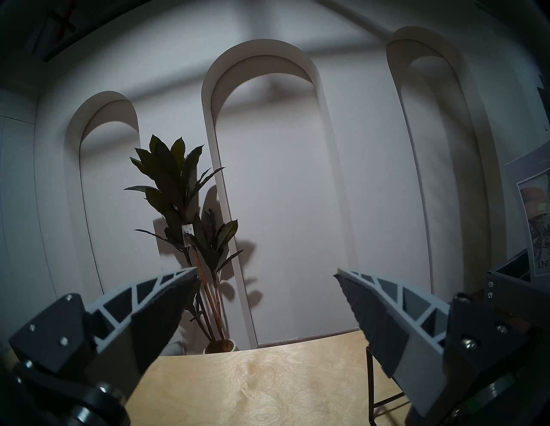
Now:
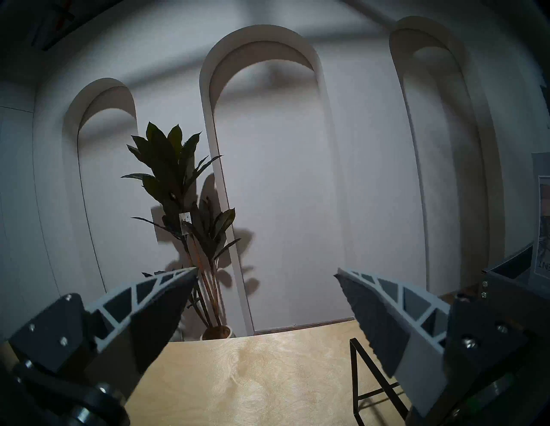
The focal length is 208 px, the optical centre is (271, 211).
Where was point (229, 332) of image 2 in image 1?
[232, 345]
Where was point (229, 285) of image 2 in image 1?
[232, 298]
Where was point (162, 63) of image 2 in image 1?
[164, 77]
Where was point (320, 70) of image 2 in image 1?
[319, 83]
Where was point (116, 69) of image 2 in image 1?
[119, 83]
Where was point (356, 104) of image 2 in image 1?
[355, 115]
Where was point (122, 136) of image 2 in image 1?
[124, 149]
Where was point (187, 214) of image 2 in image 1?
[190, 226]
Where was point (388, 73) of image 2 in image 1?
[386, 84]
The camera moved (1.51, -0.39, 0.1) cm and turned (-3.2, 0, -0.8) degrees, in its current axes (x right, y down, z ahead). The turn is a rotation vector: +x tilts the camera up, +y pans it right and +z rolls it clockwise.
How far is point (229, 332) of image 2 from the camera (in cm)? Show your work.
Match in image 1: (232, 345)
Lens distortion: too large to triangulate
Depth by eye ≈ 134.1 cm
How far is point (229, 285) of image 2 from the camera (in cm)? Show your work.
Match in image 1: (232, 298)
Lens distortion: small
Without the rotation = (232, 298) rotated by (3.2, 0, 0.8) degrees = (232, 284)
Parallax in x = 232 − 229 = 3 px, too small to triangulate
Depth by eye ≈ 140.3 cm
